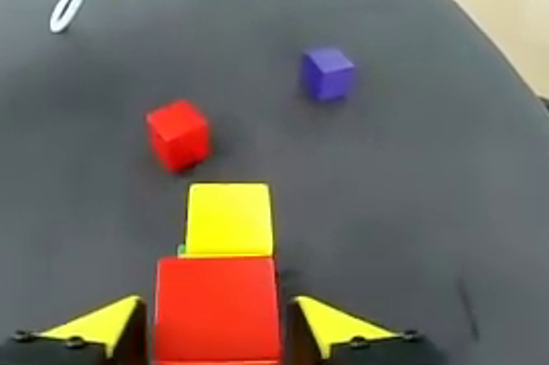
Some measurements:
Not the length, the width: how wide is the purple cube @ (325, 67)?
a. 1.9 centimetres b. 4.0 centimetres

b.

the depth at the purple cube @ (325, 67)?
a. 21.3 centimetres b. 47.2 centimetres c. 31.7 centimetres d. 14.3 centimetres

c.

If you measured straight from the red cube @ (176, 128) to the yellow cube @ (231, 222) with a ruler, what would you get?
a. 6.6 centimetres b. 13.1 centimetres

b.

